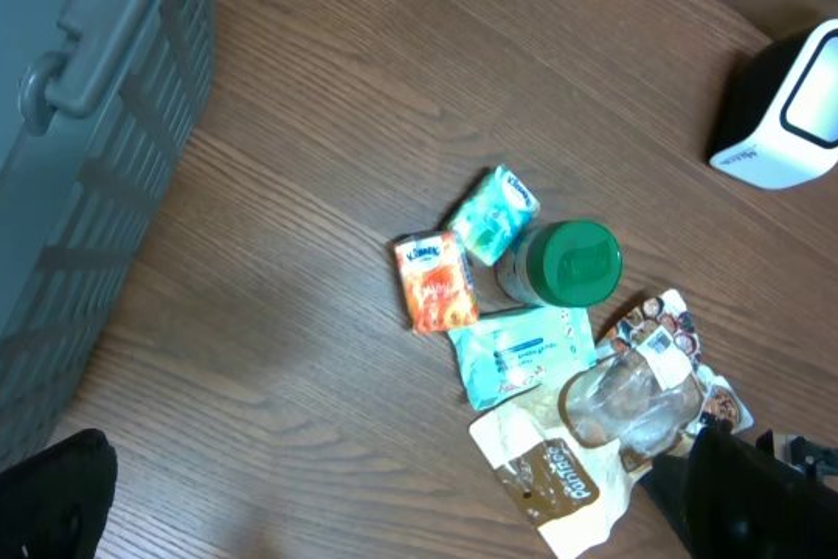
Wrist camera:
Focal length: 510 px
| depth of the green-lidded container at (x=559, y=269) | 36.1 cm. |
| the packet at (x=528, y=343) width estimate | 6.9 cm. |
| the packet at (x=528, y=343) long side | 12.4 cm. |
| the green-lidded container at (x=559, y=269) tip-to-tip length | 10.0 cm. |
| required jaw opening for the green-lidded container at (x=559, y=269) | 5.8 cm. |
